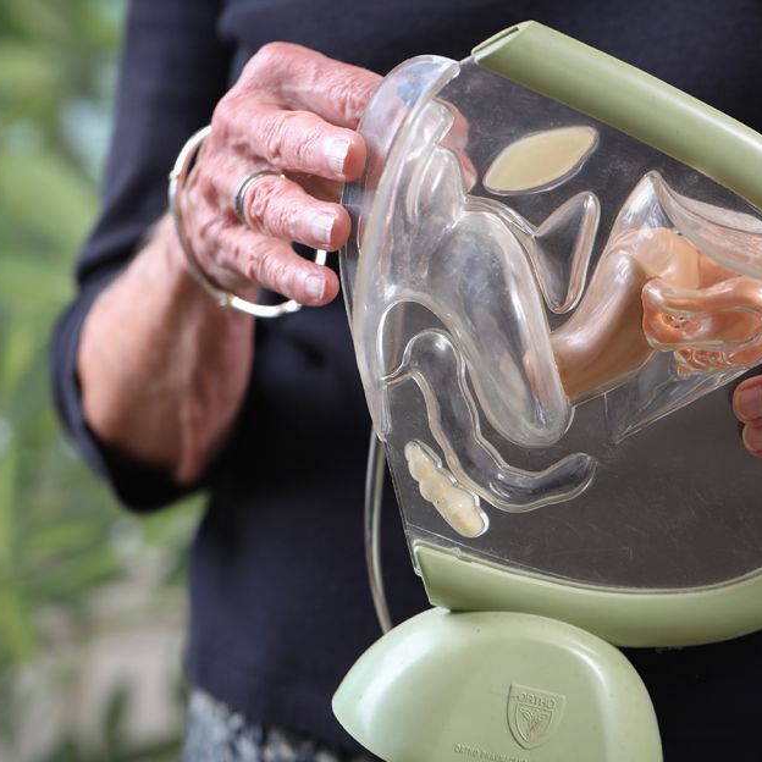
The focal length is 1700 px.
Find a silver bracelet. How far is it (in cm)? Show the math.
Pixel: (188, 250)
Opposite edges: (175, 158), (257, 316)
Apparent span = √((257 - 175)² + (316 - 158)²) = 178 px
Real span ≈ 6.1 cm
Distance from the camera = focal length · real span / apparent span = 1700 · 6.1 / 178 = 58.3 cm
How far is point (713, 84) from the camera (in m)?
0.591
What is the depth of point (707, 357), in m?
0.515
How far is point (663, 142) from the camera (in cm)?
48.4
